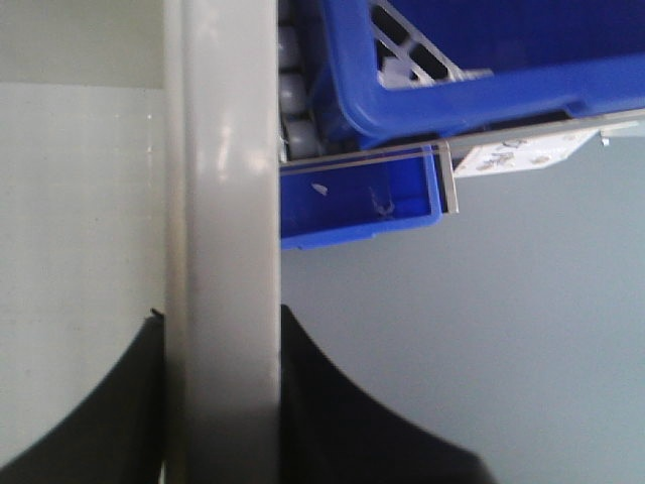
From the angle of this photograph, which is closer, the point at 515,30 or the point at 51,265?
the point at 51,265

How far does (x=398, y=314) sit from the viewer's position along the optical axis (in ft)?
3.53

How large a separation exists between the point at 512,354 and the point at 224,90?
1.13 m

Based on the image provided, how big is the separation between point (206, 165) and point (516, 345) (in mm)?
1128

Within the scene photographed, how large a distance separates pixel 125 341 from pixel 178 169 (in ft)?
0.83

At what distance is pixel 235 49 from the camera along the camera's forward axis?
3.06 inches

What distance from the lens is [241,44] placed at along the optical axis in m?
0.08

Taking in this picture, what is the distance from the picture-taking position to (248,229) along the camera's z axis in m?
0.08

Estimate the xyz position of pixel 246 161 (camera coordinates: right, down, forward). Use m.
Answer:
(-0.012, -0.010, 0.080)

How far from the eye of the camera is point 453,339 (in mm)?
1084

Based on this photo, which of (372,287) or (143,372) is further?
(372,287)

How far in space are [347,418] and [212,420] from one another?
0.03 meters

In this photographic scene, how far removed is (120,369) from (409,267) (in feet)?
3.37

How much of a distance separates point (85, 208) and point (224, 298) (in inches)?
8.93

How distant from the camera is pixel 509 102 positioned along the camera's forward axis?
23.2 centimetres

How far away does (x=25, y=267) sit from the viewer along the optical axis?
27.4 cm

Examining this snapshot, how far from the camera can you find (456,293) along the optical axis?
3.598ft

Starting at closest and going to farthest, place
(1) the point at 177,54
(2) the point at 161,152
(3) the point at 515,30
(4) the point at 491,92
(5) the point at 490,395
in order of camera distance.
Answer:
(1) the point at 177,54, (4) the point at 491,92, (2) the point at 161,152, (3) the point at 515,30, (5) the point at 490,395

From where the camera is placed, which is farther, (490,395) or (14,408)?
(490,395)

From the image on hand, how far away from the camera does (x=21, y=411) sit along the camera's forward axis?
0.28m

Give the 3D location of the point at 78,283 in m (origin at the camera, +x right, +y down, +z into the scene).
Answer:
(-0.135, 0.033, 0.278)

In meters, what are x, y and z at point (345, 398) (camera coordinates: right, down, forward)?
(0.004, 0.027, 0.078)

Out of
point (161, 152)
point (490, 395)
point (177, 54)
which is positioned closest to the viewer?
point (177, 54)
